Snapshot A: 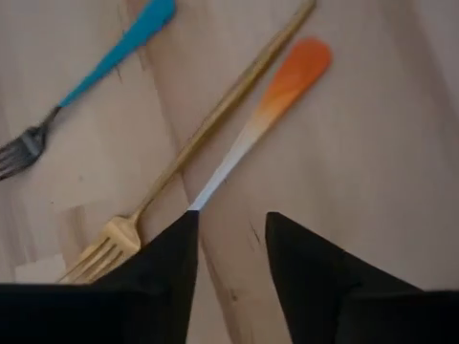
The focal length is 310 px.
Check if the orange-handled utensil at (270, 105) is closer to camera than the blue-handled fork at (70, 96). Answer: yes
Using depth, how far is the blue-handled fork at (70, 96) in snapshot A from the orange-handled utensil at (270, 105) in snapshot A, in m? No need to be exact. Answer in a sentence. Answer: The segment joining the blue-handled fork at (70, 96) in snapshot A and the orange-handled utensil at (270, 105) in snapshot A has a length of 0.12 m.
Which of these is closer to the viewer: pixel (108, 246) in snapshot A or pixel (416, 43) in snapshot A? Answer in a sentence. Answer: Out of pixel (108, 246) in snapshot A and pixel (416, 43) in snapshot A, closest to the camera is pixel (416, 43) in snapshot A.
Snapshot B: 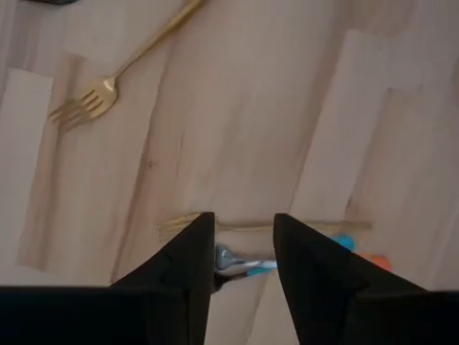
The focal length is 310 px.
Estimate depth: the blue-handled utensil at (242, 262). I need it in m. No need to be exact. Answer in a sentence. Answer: The depth of the blue-handled utensil at (242, 262) is 0.27 m.
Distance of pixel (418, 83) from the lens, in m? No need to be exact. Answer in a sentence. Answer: Relative to the camera, pixel (418, 83) sits at a depth of 0.26 m.
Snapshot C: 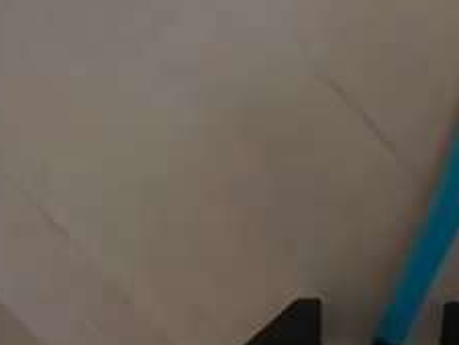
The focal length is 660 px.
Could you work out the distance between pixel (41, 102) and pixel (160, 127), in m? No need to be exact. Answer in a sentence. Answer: Pixel (41, 102) and pixel (160, 127) are 0.02 m apart.
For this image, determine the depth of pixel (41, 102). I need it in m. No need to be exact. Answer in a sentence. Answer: Pixel (41, 102) sits 0.11 m from the camera.
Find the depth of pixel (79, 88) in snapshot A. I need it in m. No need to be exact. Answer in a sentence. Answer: The scene depth at pixel (79, 88) in snapshot A is 0.19 m.
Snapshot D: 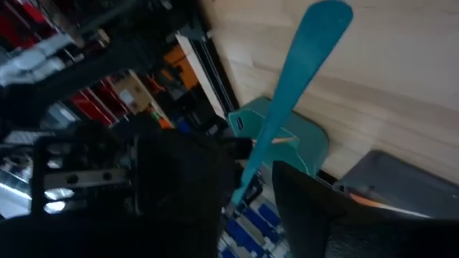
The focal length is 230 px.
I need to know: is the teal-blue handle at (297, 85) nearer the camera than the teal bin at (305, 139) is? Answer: yes
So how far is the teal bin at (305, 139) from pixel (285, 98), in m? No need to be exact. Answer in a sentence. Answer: The straight-line distance between the teal bin at (305, 139) and pixel (285, 98) is 0.31 m.
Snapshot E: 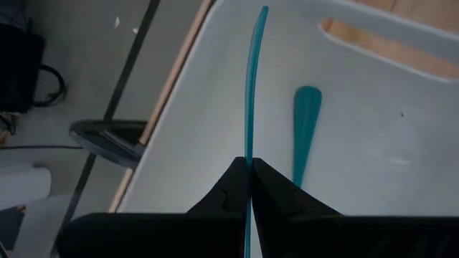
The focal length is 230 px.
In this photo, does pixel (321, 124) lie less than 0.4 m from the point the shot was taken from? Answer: yes
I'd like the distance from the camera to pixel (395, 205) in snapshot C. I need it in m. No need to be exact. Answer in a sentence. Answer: Pixel (395, 205) in snapshot C has a depth from the camera of 0.10 m.
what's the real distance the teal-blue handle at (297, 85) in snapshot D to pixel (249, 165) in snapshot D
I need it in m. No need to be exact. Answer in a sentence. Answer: The teal-blue handle at (297, 85) in snapshot D and pixel (249, 165) in snapshot D sit about 0.05 m from each other.
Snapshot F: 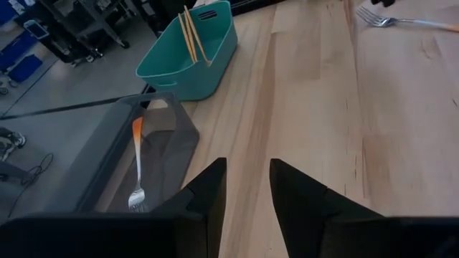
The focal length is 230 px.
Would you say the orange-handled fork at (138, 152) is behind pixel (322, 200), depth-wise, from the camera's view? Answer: yes
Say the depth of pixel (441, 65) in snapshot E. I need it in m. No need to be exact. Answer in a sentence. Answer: The distance between the lens and pixel (441, 65) in snapshot E is 0.13 m.
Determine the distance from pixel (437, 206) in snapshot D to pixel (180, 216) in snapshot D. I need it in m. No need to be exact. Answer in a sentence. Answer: Pixel (437, 206) in snapshot D and pixel (180, 216) in snapshot D are 0.35 m apart.
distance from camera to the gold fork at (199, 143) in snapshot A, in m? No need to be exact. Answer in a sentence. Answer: The gold fork at (199, 143) in snapshot A appears at a camera distance of 0.18 m.
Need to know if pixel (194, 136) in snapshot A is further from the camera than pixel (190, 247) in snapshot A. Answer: yes
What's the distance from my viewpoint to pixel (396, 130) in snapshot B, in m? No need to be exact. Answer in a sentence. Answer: Pixel (396, 130) in snapshot B appears at a camera distance of 0.27 m.
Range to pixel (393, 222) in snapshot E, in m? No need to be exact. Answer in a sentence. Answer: The distance between the lens and pixel (393, 222) in snapshot E is 0.03 m.
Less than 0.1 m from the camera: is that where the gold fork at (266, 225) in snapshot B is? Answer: no
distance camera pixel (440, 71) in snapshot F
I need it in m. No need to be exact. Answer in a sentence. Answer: Relative to the camera, pixel (440, 71) in snapshot F sits at a depth of 0.27 m.
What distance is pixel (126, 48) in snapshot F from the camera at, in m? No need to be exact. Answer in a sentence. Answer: The camera sees pixel (126, 48) in snapshot F at a depth of 3.29 m.
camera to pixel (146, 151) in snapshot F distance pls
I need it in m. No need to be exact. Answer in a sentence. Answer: By my estimate, pixel (146, 151) in snapshot F is 0.37 m from the camera.
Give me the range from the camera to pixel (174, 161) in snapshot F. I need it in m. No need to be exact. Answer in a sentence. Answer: Pixel (174, 161) in snapshot F appears at a camera distance of 0.31 m.
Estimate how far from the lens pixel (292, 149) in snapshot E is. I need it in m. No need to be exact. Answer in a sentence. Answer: Pixel (292, 149) in snapshot E is at a depth of 0.16 m.
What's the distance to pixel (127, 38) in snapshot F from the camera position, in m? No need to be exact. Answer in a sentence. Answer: Pixel (127, 38) in snapshot F appears at a camera distance of 3.49 m.
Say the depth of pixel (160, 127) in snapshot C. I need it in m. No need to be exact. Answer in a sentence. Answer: Pixel (160, 127) in snapshot C lies at roughly 0.11 m from the camera.
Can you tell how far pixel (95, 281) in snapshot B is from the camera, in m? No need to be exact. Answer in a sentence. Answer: In camera coordinates, pixel (95, 281) in snapshot B has a depth of 0.28 m.
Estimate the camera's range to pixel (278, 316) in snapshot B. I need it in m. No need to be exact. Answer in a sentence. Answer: Relative to the camera, pixel (278, 316) in snapshot B sits at a depth of 0.28 m.
